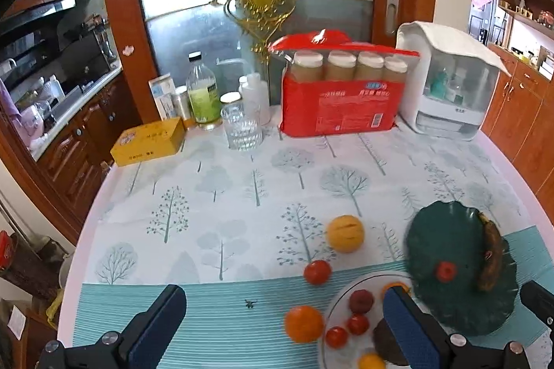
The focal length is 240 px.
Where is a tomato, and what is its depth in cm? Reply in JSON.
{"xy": [317, 272], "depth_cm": 30.0}
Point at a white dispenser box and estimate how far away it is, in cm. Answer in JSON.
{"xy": [448, 88], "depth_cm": 42.4}
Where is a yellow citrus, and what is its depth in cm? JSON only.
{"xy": [345, 234], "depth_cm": 30.9}
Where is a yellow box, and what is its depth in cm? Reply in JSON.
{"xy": [148, 143], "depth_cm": 47.7}
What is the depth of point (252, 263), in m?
0.34
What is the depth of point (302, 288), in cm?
31.4
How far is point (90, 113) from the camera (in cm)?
111.0
